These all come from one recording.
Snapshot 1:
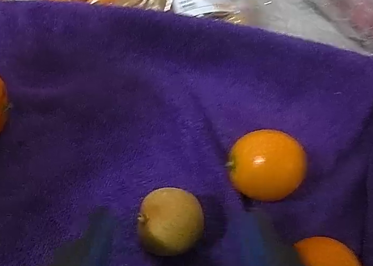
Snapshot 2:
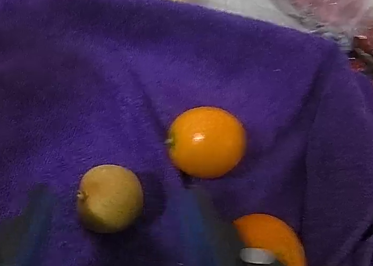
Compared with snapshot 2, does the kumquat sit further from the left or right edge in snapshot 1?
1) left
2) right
1

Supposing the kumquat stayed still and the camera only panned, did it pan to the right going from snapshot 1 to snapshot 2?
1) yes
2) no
1

